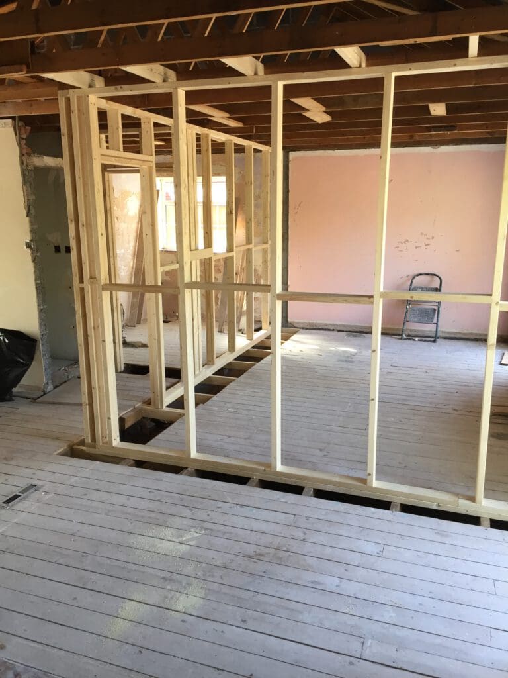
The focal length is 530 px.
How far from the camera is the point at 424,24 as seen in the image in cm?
253

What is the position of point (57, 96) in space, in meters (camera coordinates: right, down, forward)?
(-1.45, -1.78, 3.94)

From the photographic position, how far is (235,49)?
283 centimetres

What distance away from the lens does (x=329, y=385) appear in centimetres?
557

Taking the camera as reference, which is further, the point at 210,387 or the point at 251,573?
the point at 210,387

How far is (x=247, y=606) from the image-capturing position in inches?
94.0

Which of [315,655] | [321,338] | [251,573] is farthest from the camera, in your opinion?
[321,338]

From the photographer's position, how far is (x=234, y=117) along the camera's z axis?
207 inches

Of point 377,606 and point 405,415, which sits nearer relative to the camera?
point 377,606

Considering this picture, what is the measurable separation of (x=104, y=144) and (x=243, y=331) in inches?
134

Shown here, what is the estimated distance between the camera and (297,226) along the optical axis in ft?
26.8

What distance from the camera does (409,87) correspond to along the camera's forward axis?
12.1 feet

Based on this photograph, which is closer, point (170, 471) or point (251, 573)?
point (251, 573)

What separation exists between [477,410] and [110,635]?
3743mm

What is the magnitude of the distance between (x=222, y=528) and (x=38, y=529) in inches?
40.5

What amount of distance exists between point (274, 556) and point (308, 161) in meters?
6.45

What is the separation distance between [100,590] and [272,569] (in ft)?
2.69

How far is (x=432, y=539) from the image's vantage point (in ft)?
9.43

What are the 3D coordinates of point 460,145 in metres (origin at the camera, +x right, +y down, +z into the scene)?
(2.77, -2.60, 7.19)

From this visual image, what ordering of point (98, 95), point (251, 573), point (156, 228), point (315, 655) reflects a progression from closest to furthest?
point (315, 655)
point (251, 573)
point (98, 95)
point (156, 228)

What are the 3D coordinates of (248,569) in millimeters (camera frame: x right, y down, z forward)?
(-28, 1139, 2637)

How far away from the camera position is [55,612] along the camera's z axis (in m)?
2.35

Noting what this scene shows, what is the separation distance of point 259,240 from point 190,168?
299 centimetres
